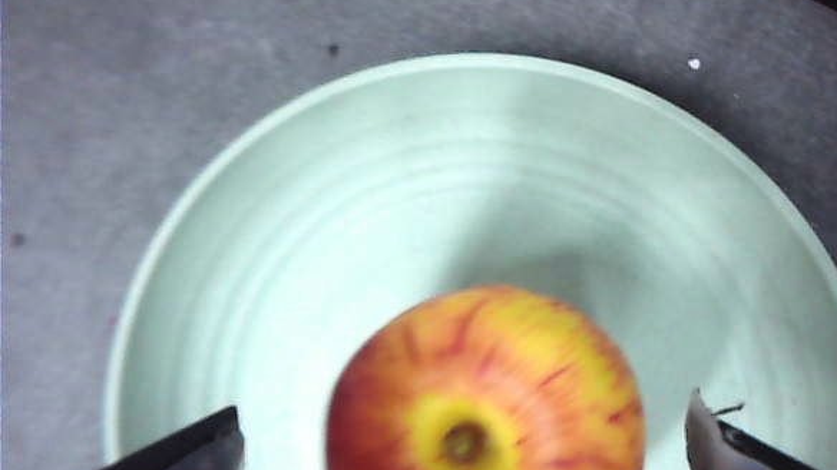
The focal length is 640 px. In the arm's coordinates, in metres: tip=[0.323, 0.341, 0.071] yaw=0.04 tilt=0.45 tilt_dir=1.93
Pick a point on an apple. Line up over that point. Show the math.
Apple: at (486, 447)
Where the gripper would land: (469, 425)
Error right in the image ≈ 0.005 m
Error up in the image ≈ -0.002 m
Image right, in the arm's axes = (cos(yaw), sin(yaw)) = (cos(0.04), sin(0.04)) = (0.999, 0.040)
Image up, in the arm's axes = (-sin(yaw), cos(yaw)) = (-0.040, 0.999)
Move = error right × image right + error up × image up = 0.005 × (0.999, 0.040) + (-0.002) × (-0.040, 0.999) = (0.005, -0.002) m
Goal = tip + move = (0.323, 0.341) + (0.005, -0.002) = (0.328, 0.339) m
Length of the move = √(0.005² + (-0.002)²) = 0.005 m
Lined up before moving (within 0.02 m)? 0.005 < 0.02, so yes
